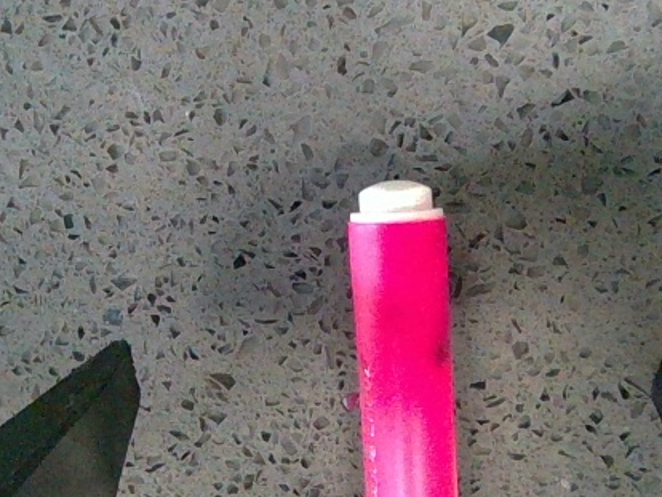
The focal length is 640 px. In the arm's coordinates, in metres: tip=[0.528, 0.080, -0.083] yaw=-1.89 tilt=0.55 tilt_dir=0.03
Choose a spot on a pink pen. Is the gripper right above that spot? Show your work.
Pink pen: at (398, 232)
Going straight down, the gripper lands at: (383, 363)
Gap right in the picture ≈ 0.003 m
Gap up in the picture ≈ 0.021 m
Picture right, in the arm's axes = (cos(yaw), sin(yaw)) = (cos(-1.89), sin(-1.89)) = (-0.314, -0.949)
Picture up, in the arm's axes = (-sin(yaw), cos(yaw)) = (0.949, -0.314)
Move = gap right * picture right + gap up * picture up = 0.003 * (-0.314, -0.949) + 0.021 * (0.949, -0.314) = (0.019, -0.009) m
New position = tip + move = (0.528, 0.080) + (0.019, -0.009) = (0.547, 0.071) m
Length of the move = sqrt(0.019^2 + (-0.009)^2) = 0.021 m
Lined up (within 0.02 m)? 0.021 >= 0.02, so no
